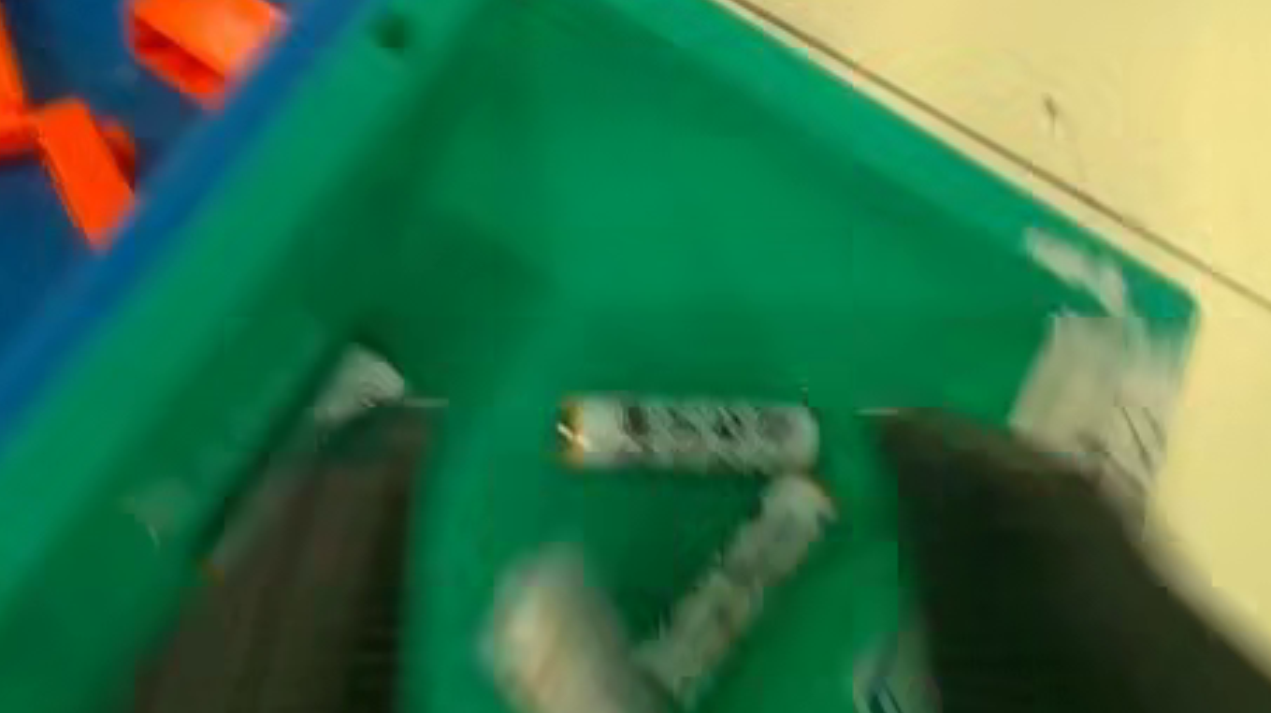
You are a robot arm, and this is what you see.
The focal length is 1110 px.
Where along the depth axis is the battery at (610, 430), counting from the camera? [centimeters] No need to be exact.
approximately 21 cm
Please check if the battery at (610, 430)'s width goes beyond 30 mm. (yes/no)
no
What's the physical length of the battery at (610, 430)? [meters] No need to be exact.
approximately 0.05 m
